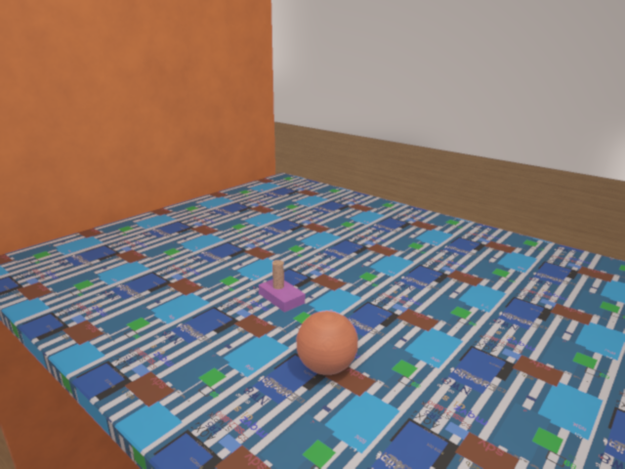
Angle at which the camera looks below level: 24°
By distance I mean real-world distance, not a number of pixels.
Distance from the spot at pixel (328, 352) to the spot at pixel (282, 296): 178 mm
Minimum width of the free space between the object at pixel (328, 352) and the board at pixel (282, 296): 94 mm
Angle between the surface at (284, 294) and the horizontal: 1°
